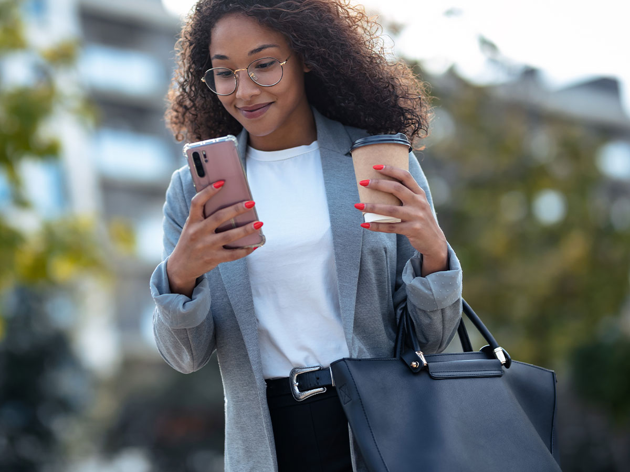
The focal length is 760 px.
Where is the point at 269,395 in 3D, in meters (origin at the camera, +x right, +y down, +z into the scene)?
(-0.12, 0.43, 2.07)

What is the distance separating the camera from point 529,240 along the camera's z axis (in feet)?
46.0

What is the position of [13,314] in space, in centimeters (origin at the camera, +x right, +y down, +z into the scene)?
(-661, 172, 1664)

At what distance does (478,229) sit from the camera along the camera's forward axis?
13.8 metres

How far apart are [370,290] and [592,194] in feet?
44.3

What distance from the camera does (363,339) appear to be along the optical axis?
81.1 inches

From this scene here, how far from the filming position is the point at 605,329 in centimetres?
1659

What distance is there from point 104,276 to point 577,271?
356 inches

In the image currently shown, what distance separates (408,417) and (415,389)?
8cm

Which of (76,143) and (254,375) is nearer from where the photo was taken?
(254,375)

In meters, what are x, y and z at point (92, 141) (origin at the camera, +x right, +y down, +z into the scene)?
(-9.07, -3.83, 30.87)

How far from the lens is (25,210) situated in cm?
709

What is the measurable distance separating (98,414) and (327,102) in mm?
19141

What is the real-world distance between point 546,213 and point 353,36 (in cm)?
1271

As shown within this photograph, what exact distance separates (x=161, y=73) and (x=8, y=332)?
20.1 metres

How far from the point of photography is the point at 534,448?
187 cm

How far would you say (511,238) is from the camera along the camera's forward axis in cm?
1371

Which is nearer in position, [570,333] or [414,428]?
[414,428]

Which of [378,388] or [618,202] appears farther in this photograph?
[618,202]

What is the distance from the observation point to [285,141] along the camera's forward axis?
2.29m

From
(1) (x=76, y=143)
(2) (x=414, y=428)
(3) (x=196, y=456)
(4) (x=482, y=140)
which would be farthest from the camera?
(1) (x=76, y=143)

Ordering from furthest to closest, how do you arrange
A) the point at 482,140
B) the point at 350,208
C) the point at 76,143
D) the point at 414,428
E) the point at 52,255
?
the point at 76,143 > the point at 482,140 > the point at 52,255 > the point at 350,208 > the point at 414,428

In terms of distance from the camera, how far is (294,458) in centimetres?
202
